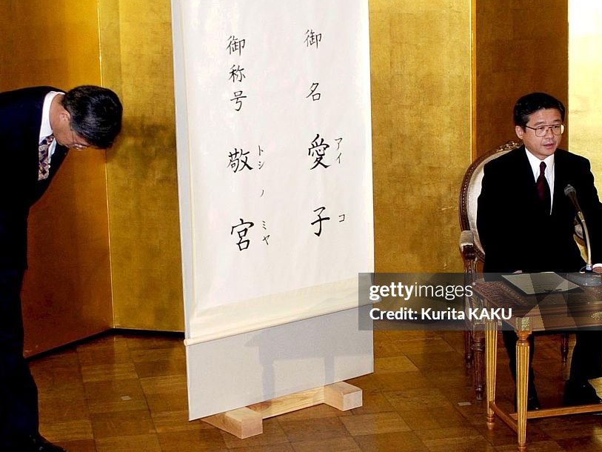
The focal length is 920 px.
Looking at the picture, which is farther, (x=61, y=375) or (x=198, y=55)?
(x=61, y=375)

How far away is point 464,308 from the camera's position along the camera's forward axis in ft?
15.0

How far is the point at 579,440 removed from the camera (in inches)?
128

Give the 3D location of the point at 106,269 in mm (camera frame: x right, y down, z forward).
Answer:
(-943, 211, 4459)

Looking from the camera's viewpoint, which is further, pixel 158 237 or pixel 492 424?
pixel 158 237

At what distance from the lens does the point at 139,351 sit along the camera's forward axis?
4.28 meters

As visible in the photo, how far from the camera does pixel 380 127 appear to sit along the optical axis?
14.9 feet

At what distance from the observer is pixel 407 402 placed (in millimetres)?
3641

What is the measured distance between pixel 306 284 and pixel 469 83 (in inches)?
64.4

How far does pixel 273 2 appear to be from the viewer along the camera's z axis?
3.13 m

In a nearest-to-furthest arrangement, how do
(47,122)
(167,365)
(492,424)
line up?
1. (47,122)
2. (492,424)
3. (167,365)

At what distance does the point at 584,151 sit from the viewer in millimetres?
4546

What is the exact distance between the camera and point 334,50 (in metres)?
3.31

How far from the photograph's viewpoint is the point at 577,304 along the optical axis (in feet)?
10.1

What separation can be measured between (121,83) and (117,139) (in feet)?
0.88

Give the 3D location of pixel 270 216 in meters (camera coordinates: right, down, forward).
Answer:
(-0.11, -0.03, 3.25)

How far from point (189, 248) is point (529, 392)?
1.40 meters

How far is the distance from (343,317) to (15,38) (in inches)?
71.1

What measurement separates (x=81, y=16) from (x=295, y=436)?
2.12 meters

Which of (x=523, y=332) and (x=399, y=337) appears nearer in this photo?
(x=523, y=332)

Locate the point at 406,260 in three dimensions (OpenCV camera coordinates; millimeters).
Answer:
(533, 173, 4649)

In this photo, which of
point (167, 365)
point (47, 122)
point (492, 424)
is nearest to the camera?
point (47, 122)

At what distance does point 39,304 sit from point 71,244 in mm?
311
